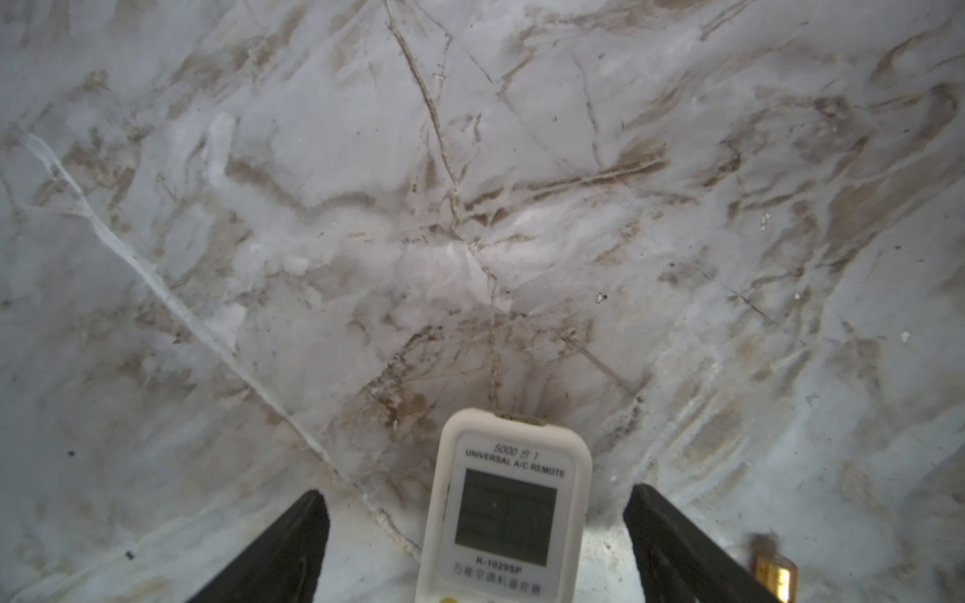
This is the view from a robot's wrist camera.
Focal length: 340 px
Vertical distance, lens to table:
133 millimeters.
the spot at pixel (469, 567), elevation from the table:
19 millimeters.
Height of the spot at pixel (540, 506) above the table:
19 millimeters.
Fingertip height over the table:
37 millimeters.
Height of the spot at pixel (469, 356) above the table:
0 millimeters.
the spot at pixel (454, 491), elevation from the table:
19 millimeters.
